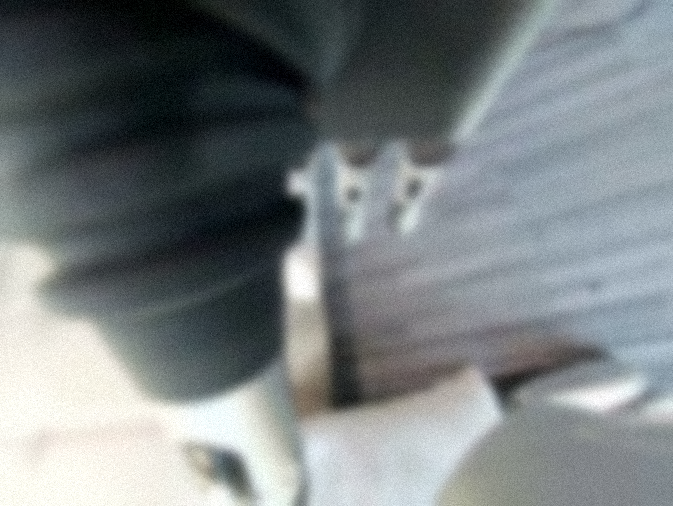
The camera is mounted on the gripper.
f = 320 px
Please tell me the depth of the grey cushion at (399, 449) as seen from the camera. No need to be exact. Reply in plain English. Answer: From the look of it, the grey cushion at (399, 449) is 38 cm from the camera.
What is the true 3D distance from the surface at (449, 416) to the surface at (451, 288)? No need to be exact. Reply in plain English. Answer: The surface at (449, 416) and the surface at (451, 288) sit about 24 cm from each other.
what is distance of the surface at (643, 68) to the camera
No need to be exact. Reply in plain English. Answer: Along the camera's viewing axis, the surface at (643, 68) is 53 cm out.
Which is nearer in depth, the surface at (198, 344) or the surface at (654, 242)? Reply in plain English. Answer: The nearer to the camera, of the surface at (198, 344) and the surface at (654, 242), is the surface at (198, 344).
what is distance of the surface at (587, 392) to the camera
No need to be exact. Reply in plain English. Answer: The scene depth at the surface at (587, 392) is 47 cm.
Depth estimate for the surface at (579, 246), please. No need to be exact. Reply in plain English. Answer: The range from the camera to the surface at (579, 246) is 52 cm.
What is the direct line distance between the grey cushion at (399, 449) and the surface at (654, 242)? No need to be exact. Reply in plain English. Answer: Going straight from the grey cushion at (399, 449) to the surface at (654, 242) covers 50 cm.
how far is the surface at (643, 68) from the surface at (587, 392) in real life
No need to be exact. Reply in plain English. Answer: The actual distance between the surface at (587, 392) and the surface at (643, 68) is close to 56 cm.
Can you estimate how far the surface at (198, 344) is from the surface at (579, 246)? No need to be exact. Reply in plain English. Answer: A straight line from the surface at (579, 246) to the surface at (198, 344) would be 64 cm long.
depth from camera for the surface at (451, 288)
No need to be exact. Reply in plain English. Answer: From the lens, the surface at (451, 288) is about 61 cm away.
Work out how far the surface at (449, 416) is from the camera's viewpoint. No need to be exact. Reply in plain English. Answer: The distance between the lens and the surface at (449, 416) is 45 cm.
